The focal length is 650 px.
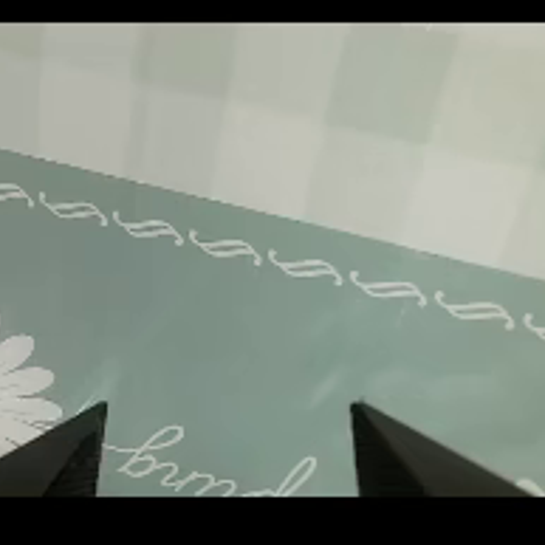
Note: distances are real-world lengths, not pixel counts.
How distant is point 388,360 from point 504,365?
48 millimetres

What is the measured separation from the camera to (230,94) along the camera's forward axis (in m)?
0.269

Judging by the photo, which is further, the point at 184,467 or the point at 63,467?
the point at 184,467

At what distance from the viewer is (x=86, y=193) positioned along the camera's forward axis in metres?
0.291

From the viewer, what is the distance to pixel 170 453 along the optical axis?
1.026 ft

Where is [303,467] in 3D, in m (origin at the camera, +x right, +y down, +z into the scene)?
(0.015, 0.093, 0.308)

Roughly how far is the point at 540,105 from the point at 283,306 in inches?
5.05

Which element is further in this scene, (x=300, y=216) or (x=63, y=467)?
(x=300, y=216)

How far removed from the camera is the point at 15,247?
0.304 metres

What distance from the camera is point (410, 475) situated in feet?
0.501

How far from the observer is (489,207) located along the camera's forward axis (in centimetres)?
26.8

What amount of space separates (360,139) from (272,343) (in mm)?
97

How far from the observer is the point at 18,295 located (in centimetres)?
31.0

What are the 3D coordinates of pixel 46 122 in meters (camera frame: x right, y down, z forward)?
(-0.100, -0.066, 0.282)

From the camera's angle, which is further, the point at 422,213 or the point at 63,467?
the point at 422,213

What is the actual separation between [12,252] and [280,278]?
0.130 m

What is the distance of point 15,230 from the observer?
30.1 cm

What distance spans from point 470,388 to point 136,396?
155mm

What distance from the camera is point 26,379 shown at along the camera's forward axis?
0.315 metres

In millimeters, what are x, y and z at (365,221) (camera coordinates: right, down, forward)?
(39, -21, 278)

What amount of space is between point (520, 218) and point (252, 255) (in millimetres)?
110
